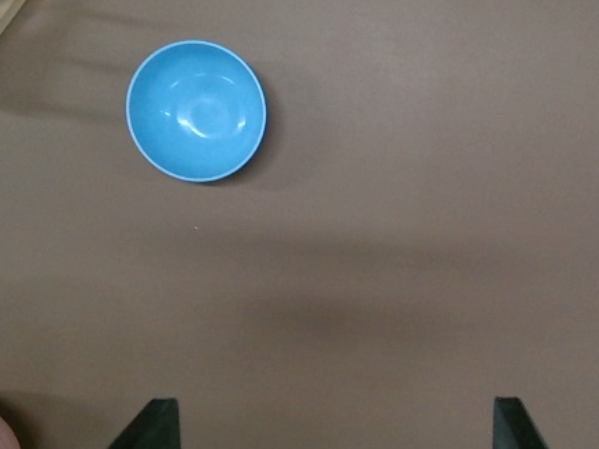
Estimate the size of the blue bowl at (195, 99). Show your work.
Real span ~ 13.6 cm
Edges: (196, 40), (196, 181)
Span in the image = 181 - 40 = 141 px
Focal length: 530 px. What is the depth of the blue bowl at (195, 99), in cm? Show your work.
Distance = focal length * real span / span in the image = 530 * 13.6 / 141 = 51.1 cm
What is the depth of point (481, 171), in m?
0.574
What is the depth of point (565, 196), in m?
0.580
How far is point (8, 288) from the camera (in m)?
0.584
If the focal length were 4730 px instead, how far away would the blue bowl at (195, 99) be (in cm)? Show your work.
Distance = focal length * real span / span in the image = 4730 * 13.6 / 141 = 456.2 cm
